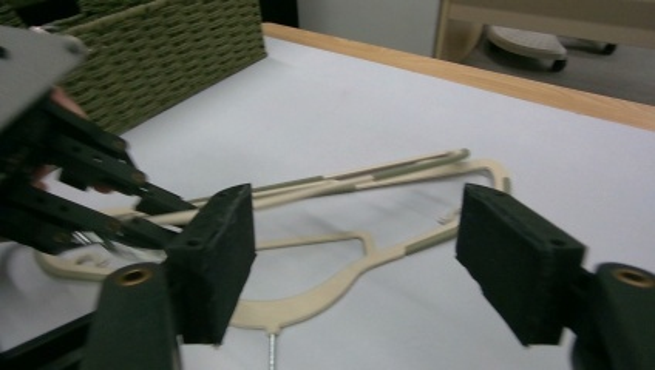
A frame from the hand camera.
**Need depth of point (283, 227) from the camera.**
Approx. 28.1 cm.

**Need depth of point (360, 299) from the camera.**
Approx. 23.0 cm.

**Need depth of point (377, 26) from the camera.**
Approx. 156.0 cm.

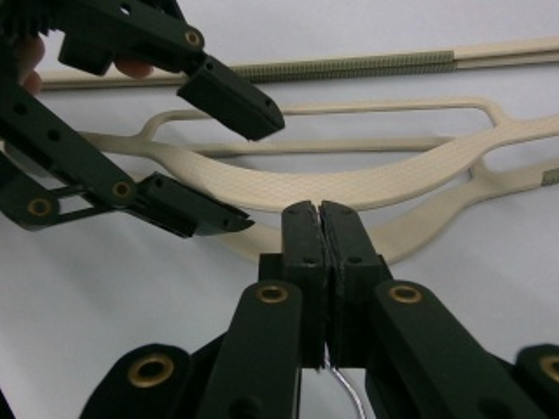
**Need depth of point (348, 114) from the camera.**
Approx. 20.1 cm.

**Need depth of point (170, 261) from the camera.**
Approx. 17.3 cm.

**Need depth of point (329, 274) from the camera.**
Approx. 7.9 cm.

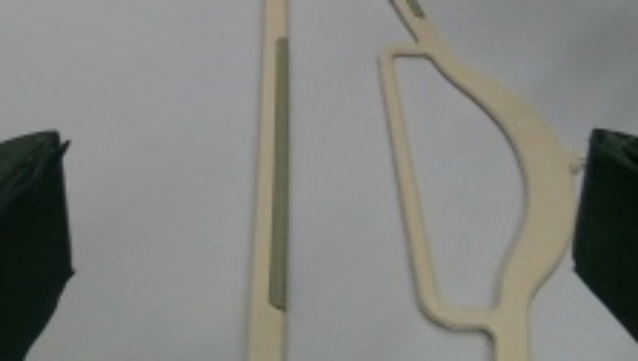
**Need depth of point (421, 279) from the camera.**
Approx. 22.3 cm.

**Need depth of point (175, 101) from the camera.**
Approx. 27.4 cm.

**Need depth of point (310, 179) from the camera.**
Approx. 25.1 cm.

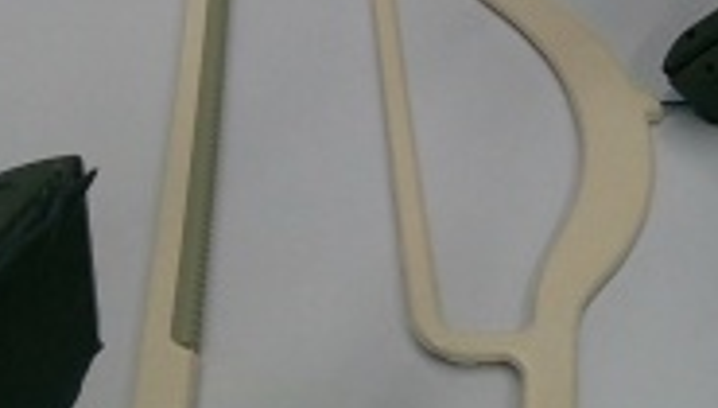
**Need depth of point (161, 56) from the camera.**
Approx. 23.7 cm.

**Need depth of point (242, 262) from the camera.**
Approx. 19.4 cm.

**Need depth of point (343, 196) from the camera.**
Approx. 20.9 cm.

